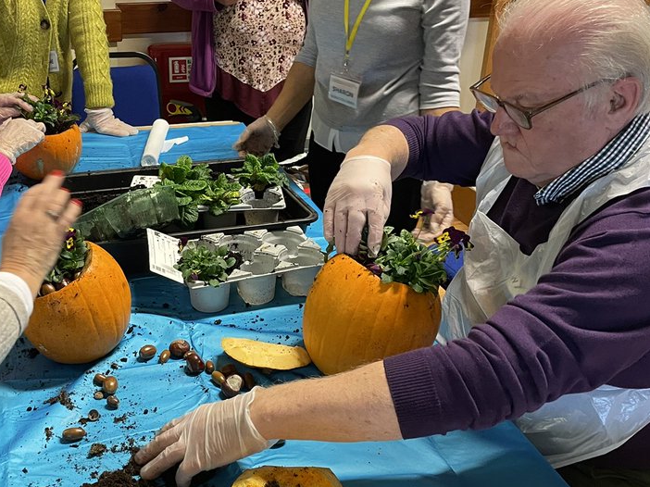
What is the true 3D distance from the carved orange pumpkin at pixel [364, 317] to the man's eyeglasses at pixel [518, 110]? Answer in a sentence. The carved orange pumpkin at pixel [364, 317] and the man's eyeglasses at pixel [518, 110] are 0.4 metres apart.
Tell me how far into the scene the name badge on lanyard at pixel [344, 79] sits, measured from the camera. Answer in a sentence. Relative to the camera, the name badge on lanyard at pixel [344, 79] sits at a depth of 2.2 metres.
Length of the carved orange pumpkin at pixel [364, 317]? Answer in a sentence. The actual length of the carved orange pumpkin at pixel [364, 317] is close to 0.2 metres.
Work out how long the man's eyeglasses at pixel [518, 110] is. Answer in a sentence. The actual length of the man's eyeglasses at pixel [518, 110] is close to 0.2 metres.
